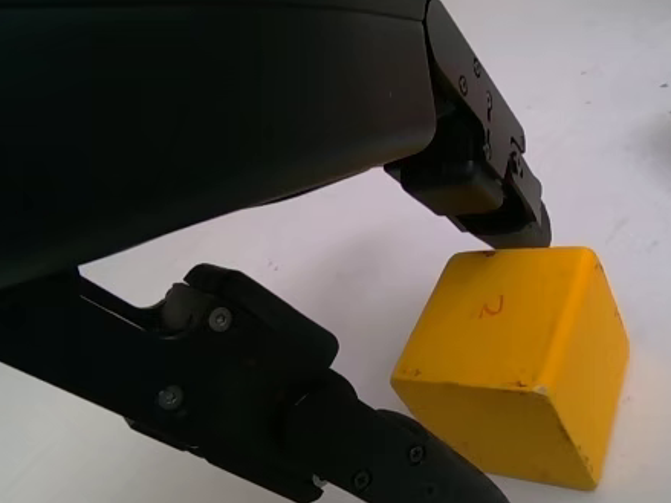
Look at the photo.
From the viewpoint of this photo, point column 251, row 416 is 9 cm away.
The camera is separated from point column 329, row 242 by 30 cm.
The segment joining point column 329, row 242 and point column 251, row 416 has a length of 21 cm.
Looking at point column 294, row 491 and point column 641, row 141, the camera sits closer to point column 294, row 491.
Point column 179, row 202 sits 6 cm from the camera.
